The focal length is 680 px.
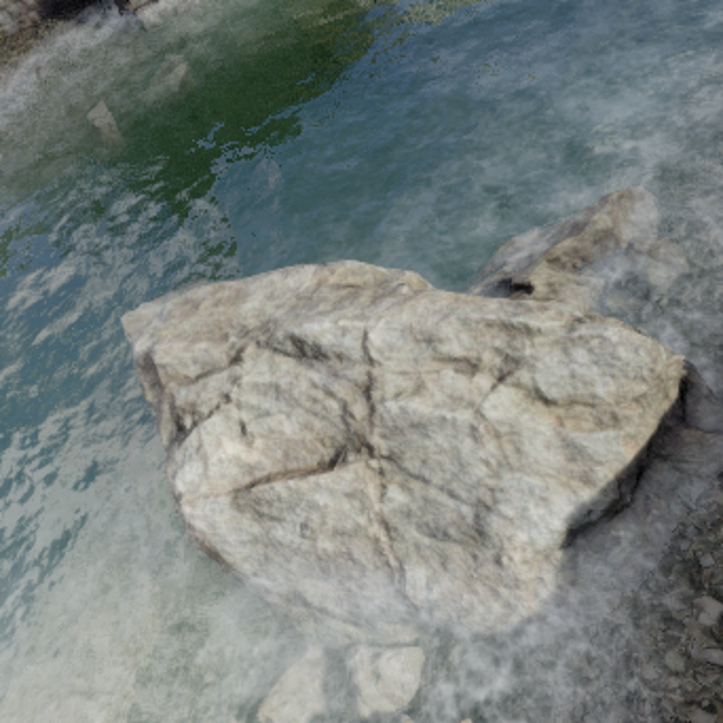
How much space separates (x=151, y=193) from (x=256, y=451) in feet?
35.1

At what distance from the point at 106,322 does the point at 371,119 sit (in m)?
7.93

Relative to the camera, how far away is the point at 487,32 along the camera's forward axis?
55.7 feet

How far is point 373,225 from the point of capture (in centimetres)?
1442

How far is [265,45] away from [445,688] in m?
17.7

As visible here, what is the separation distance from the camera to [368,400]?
834 cm

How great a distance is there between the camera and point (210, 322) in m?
9.59

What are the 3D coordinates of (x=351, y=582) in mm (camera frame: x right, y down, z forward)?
(-81, 2660, 8880)

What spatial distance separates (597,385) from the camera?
7.52m

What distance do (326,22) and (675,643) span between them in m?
18.5

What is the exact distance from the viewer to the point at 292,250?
1480 cm

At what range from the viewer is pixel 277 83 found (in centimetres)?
1845

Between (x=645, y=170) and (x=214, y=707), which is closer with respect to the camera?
(x=214, y=707)

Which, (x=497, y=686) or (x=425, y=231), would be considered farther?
(x=425, y=231)

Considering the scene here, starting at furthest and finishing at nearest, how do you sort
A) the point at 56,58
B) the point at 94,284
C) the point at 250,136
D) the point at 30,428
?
the point at 56,58 → the point at 250,136 → the point at 94,284 → the point at 30,428

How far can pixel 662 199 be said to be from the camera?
11.0m

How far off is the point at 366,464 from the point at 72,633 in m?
6.09

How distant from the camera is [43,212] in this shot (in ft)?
58.8

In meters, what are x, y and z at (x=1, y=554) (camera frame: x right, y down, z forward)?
(-6.28, 3.27, 12.98)

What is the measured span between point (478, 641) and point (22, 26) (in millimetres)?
23657

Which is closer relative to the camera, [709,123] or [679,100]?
[709,123]

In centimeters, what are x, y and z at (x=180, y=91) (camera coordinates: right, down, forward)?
(-519, -783, 1900)

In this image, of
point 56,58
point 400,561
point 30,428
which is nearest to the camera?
point 400,561
